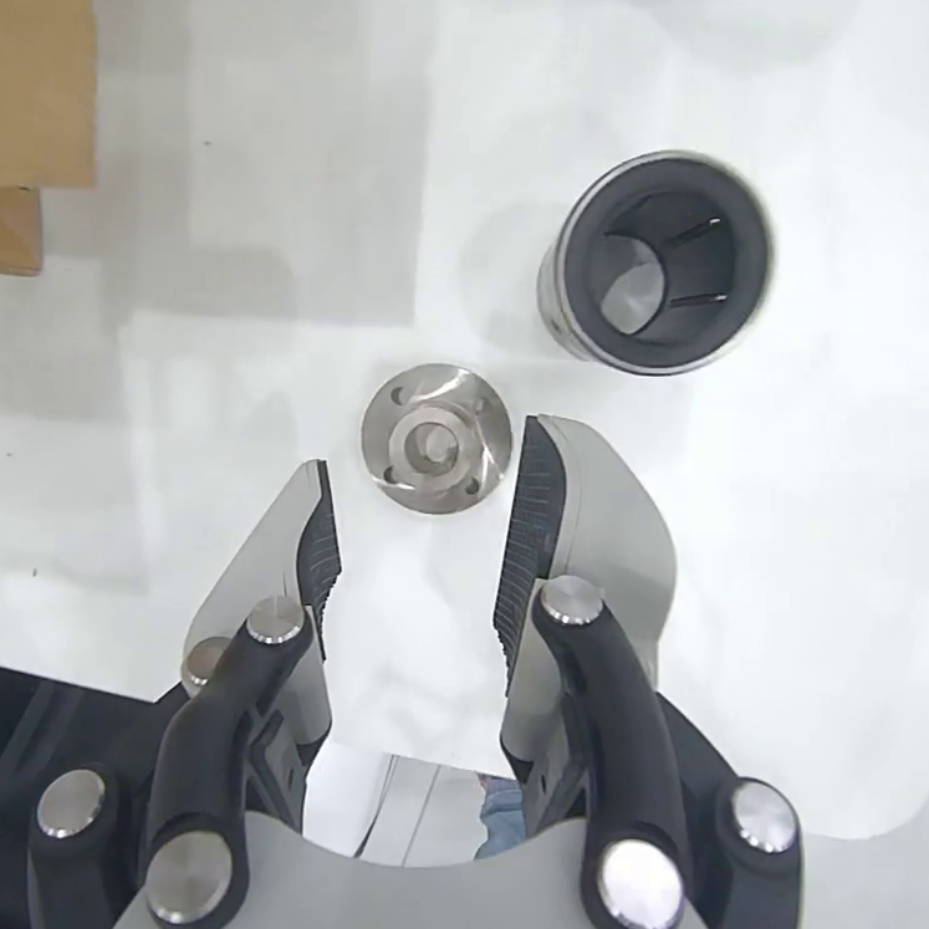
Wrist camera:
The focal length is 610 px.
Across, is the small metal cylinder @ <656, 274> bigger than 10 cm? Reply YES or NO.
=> NO
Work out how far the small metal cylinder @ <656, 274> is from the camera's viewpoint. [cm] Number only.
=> 21
